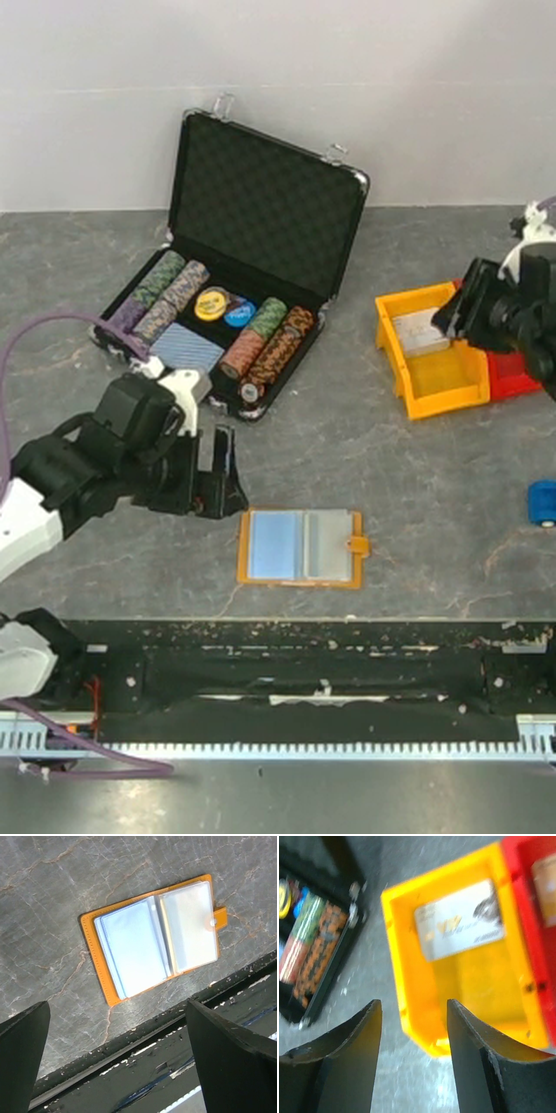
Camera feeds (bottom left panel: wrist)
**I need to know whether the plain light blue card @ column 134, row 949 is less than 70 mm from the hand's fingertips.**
No.

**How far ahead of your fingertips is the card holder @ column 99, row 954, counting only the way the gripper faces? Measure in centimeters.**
9.9 cm along the approach axis.

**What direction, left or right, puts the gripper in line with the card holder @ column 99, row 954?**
Left for the card holder @ column 99, row 954.

